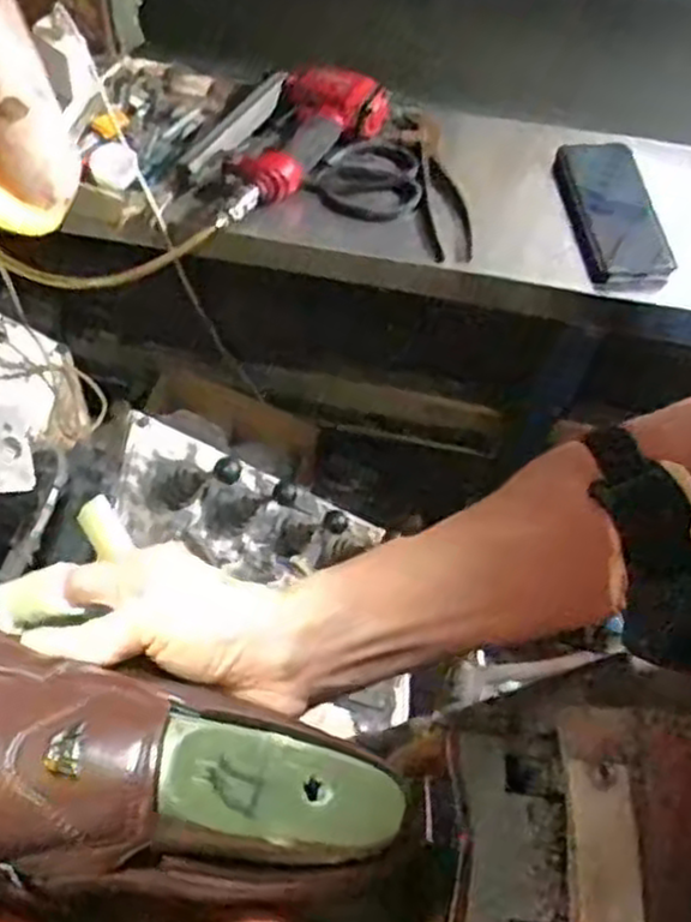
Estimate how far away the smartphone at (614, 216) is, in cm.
93.5
